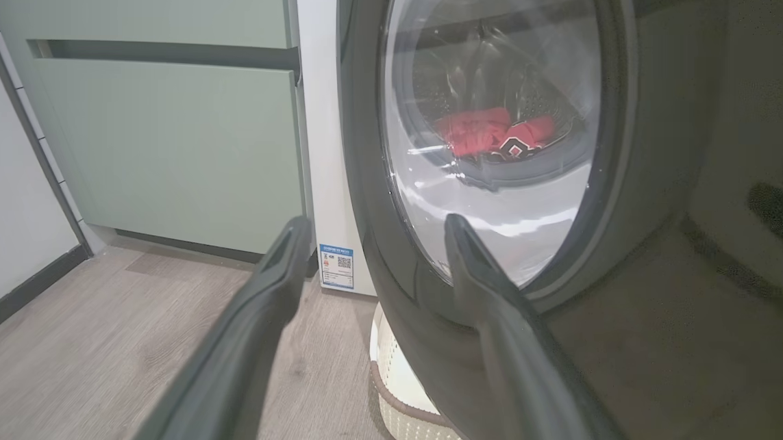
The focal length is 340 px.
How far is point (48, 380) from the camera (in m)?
0.568
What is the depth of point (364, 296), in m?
0.768
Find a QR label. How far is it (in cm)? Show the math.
Position in the image: (336, 267)
Endpoints: (321, 267), (354, 267)
Apparent span = 354 - 321 = 33 px
True span ~ 7.2 cm
Distance from the camera = focal length * true span / apparent span = 340 * 7.2 / 33 = 74.2 cm
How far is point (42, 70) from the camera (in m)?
0.601
